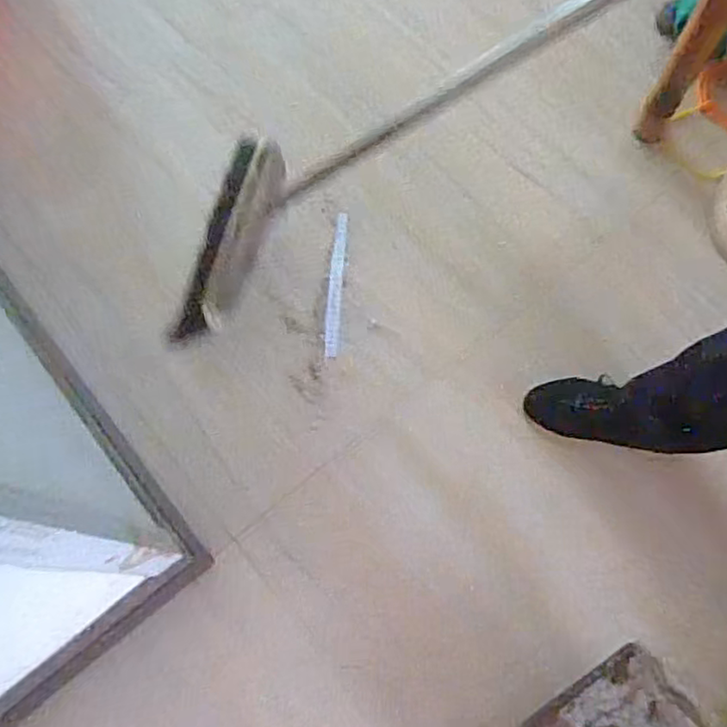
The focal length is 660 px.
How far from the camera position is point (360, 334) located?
1.069 meters

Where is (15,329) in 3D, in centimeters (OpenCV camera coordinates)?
(-56.0, -5.5, 105.4)

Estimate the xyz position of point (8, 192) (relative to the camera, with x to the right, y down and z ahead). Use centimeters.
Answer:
(-64.0, -30.8, 118.1)

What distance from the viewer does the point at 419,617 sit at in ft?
3.252

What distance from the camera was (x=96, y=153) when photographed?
128.8cm

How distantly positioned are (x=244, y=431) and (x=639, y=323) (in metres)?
0.655

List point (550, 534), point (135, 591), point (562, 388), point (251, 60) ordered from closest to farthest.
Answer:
point (135, 591) < point (562, 388) < point (550, 534) < point (251, 60)

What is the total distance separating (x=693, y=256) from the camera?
1082mm

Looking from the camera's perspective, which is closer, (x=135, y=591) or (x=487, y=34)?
(x=135, y=591)

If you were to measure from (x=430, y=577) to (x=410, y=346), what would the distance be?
0.366 metres

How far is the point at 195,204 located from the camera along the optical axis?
1.349 m

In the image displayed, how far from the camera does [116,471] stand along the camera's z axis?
37.72 inches

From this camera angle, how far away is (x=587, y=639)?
0.960 metres

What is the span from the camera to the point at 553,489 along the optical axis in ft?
3.540

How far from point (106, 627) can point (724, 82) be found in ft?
4.217

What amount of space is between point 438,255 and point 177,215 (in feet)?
1.823

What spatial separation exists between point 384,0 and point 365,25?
7.2 cm

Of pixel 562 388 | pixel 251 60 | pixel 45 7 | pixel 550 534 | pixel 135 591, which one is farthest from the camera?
pixel 251 60

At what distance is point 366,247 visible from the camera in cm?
113.0

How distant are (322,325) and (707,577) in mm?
708

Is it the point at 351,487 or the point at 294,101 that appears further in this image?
the point at 294,101

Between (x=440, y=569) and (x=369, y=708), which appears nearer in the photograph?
(x=369, y=708)

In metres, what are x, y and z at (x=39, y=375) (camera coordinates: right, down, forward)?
(-0.508, 0.018, 1.027)
